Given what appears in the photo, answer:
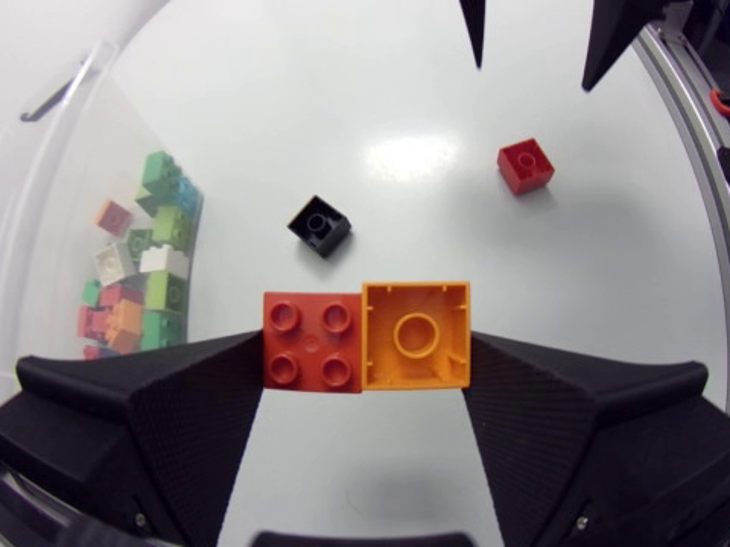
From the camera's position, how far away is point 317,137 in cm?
28.6

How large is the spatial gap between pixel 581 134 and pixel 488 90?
9.3 cm

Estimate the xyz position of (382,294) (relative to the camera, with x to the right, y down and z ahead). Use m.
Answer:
(0.005, 0.006, 0.103)

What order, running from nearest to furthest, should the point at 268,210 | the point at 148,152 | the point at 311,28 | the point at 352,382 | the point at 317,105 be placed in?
1. the point at 352,382
2. the point at 148,152
3. the point at 268,210
4. the point at 317,105
5. the point at 311,28

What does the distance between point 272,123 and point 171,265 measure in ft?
0.54

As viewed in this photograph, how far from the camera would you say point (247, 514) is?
0.683ft

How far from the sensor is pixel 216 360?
2.89 inches

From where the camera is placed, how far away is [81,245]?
0.481ft

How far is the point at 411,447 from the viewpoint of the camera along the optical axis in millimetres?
205

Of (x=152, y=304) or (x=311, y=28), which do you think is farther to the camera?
(x=311, y=28)

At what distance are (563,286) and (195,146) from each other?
1.201 feet

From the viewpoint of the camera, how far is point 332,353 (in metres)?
0.10

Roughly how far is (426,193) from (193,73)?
0.37 meters

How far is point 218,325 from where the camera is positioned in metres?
0.26

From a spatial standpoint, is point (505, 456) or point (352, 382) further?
point (352, 382)

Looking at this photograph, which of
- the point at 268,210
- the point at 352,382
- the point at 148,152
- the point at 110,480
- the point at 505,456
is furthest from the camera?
the point at 268,210

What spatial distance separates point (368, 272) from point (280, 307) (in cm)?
14.1

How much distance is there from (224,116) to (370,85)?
16.1 centimetres

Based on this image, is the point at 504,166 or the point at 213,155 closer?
the point at 504,166

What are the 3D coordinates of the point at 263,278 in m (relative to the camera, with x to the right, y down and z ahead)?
(-0.078, 0.005, 0.258)

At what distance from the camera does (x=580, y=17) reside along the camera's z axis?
0.27 meters

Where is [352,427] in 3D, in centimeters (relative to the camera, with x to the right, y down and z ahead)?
(-0.8, 10.4, 21.6)

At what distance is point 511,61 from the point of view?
0.886 ft
